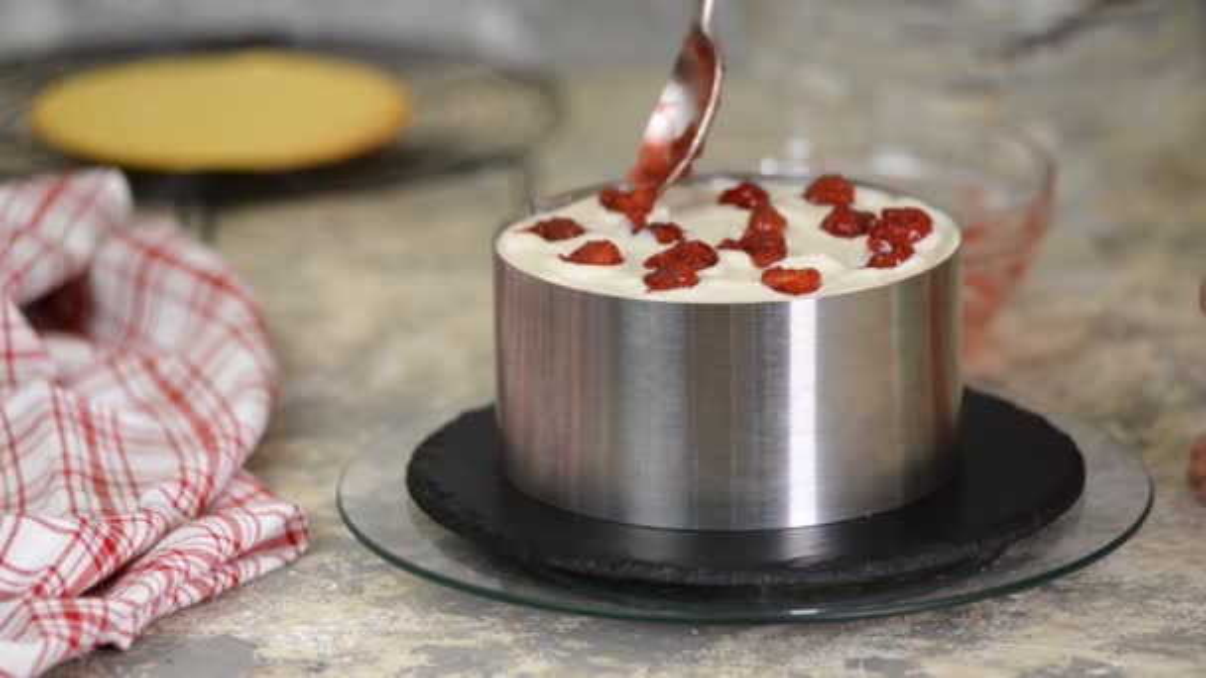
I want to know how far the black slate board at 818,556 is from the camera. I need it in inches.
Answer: 43.2 inches
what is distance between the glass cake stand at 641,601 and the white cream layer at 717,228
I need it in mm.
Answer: 174 millimeters
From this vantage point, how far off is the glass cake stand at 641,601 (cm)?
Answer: 109.5 centimeters
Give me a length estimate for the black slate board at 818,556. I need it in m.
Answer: 0.240 meters
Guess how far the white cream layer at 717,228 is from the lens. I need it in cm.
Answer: 119.4 centimeters
